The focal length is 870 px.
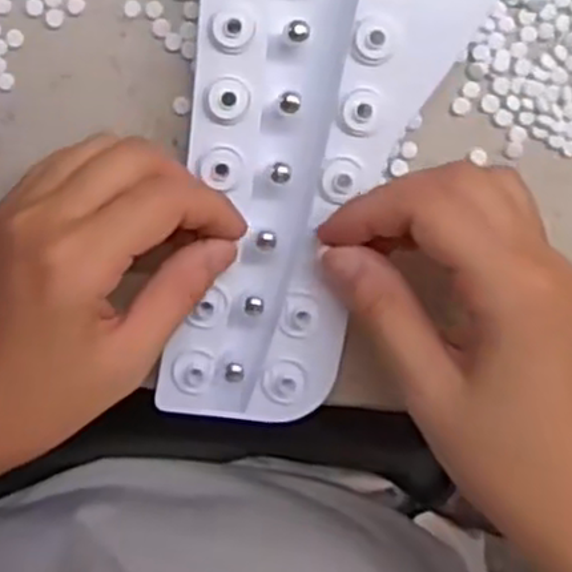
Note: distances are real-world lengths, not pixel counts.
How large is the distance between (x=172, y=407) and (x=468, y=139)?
0.172 metres

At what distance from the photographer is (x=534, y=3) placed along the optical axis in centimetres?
37.8

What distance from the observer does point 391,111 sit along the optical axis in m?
0.347

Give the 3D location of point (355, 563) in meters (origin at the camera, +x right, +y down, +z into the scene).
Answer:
(0.030, 0.124, 0.420)

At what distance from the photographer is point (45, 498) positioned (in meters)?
0.424

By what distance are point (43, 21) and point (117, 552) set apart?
23.0 centimetres

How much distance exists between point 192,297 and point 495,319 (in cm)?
10.6

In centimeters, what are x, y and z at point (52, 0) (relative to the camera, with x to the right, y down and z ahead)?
(-9.8, -12.1, 34.9)

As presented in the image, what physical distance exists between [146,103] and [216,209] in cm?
7.5

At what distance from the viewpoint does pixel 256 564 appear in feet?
1.299

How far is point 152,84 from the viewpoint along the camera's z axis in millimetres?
364

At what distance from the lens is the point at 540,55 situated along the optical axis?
1.262 feet

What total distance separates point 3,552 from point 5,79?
0.705ft

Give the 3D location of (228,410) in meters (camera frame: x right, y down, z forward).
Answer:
(-0.025, 0.050, 0.365)

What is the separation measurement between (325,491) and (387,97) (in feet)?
0.690

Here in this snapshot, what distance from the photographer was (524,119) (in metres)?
0.389

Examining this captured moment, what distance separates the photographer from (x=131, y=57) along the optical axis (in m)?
0.360

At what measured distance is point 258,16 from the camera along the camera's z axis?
1.090 feet
